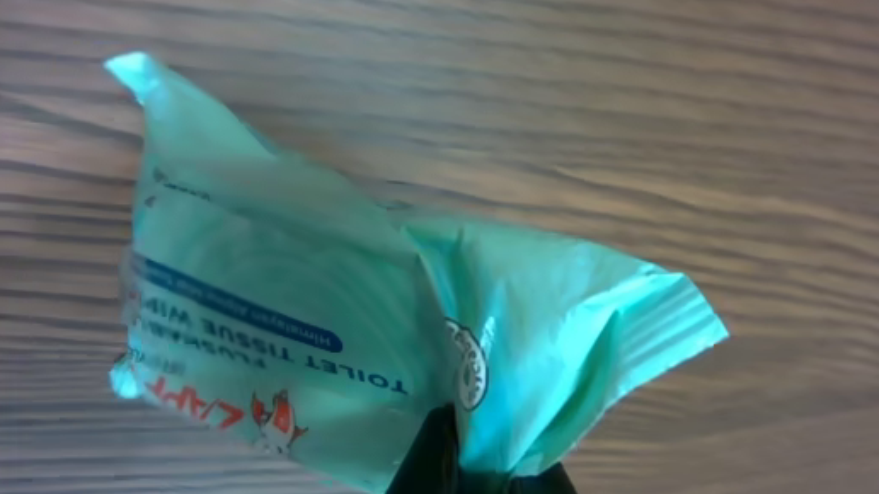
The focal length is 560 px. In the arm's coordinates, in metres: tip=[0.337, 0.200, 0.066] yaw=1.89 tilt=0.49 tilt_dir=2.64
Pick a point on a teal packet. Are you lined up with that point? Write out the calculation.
Teal packet: at (334, 312)
Spot straight below the gripper: (402, 335)
Offset right in the picture: about -0.021 m
Offset up in the picture: about 0.014 m
Picture right, in the arm's axes = (cos(yaw), sin(yaw)) = (cos(1.89), sin(1.89)) = (-0.314, 0.949)
Picture up, in the arm's axes = (-sin(yaw), cos(yaw)) = (-0.949, -0.314)
Move = offset right * picture right + offset up * picture up = -0.021 * (-0.314, 0.949) + 0.014 * (-0.949, -0.314) = (-0.007, -0.024) m
Goal = tip + move = (0.337, 0.200) + (-0.007, -0.024) = (0.330, 0.176) m
Length of the move = sqrt((-0.007)^2 + (-0.024)^2) = 0.025 m
Lined up (within 0.02 m)? 0.025 >= 0.02, so no
